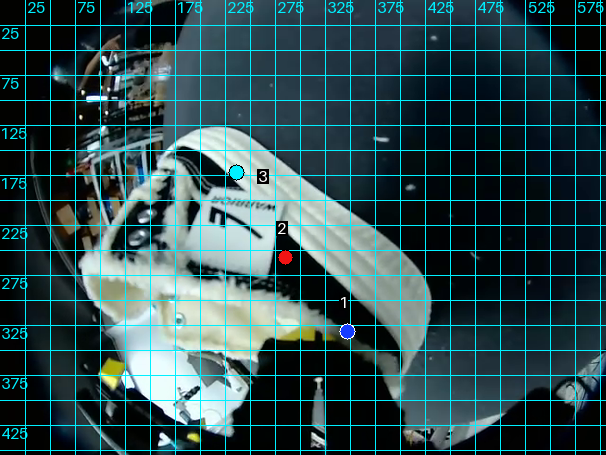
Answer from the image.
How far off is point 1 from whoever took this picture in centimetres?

6.1 cm

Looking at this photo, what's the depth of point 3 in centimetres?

9.4 cm

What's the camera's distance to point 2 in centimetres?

7.3 cm

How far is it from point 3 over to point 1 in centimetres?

9.0 cm

